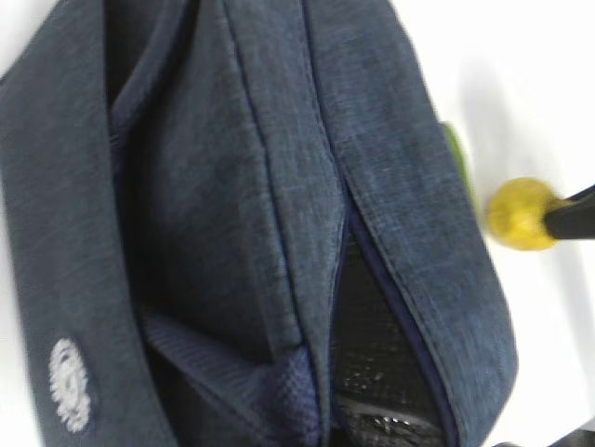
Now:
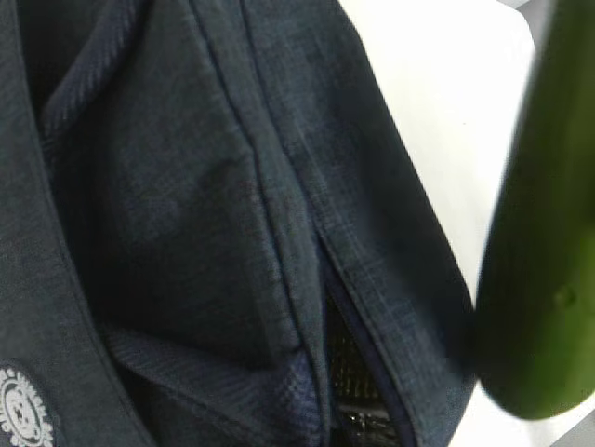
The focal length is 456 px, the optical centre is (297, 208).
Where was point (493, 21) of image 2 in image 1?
out of view
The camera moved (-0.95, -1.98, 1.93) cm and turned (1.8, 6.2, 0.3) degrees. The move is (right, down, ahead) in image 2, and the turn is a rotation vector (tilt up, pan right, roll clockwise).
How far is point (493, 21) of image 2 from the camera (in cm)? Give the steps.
Same point in image 1: out of view, so can't triangulate
Depth by eye ≈ 73.0 cm
